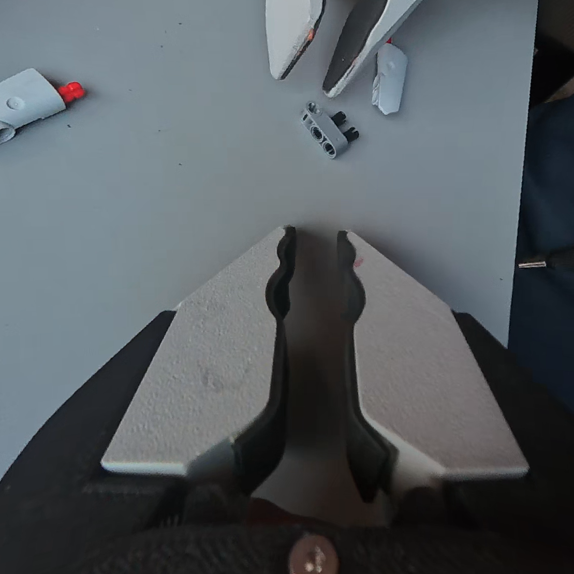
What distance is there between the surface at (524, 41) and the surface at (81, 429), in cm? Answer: 28.8 cm
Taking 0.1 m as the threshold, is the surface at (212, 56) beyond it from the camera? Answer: Yes
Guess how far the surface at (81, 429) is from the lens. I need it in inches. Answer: 2.9 in
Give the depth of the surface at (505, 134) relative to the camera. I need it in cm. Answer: 20.6 cm
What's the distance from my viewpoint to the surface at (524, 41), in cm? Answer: 22.9 cm
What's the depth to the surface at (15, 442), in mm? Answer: 118 mm
